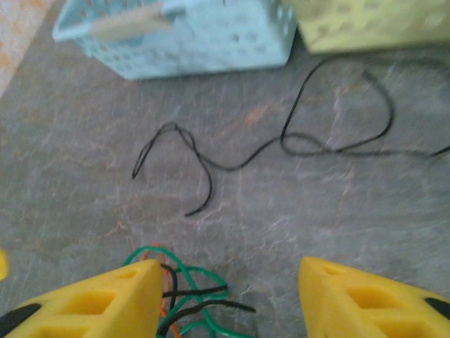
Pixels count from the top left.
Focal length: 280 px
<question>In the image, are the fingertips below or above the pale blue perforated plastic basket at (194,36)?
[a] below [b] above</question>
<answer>[a] below</answer>
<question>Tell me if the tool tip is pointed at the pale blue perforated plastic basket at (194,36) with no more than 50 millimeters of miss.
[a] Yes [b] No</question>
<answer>[b] No</answer>
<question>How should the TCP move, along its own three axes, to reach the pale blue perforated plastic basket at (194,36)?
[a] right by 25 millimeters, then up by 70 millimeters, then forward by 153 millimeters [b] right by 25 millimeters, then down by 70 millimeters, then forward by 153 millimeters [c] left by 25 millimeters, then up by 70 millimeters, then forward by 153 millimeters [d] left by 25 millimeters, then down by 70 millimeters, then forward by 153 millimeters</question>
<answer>[c] left by 25 millimeters, then up by 70 millimeters, then forward by 153 millimeters</answer>
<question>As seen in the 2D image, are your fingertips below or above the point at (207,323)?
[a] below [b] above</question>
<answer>[b] above</answer>
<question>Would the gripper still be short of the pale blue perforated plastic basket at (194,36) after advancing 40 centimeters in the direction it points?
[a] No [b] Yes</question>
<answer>[a] No</answer>
